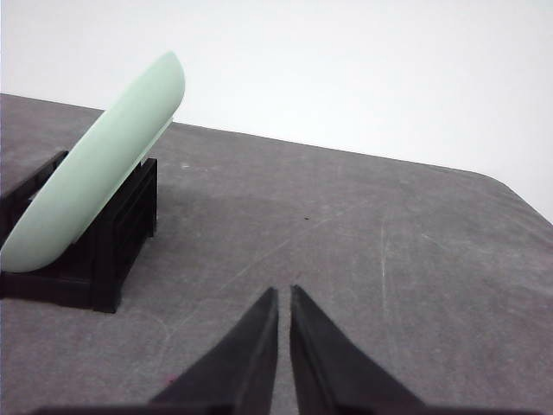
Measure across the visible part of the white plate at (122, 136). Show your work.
Real size ~ 17.0 cm
Edges: (12, 271), (179, 63)
Apparent size = sqrt((179 - 12)**2 + (271 - 63)**2) = 267 px
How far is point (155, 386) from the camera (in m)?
0.244
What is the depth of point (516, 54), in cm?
65.9
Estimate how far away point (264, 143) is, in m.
0.694
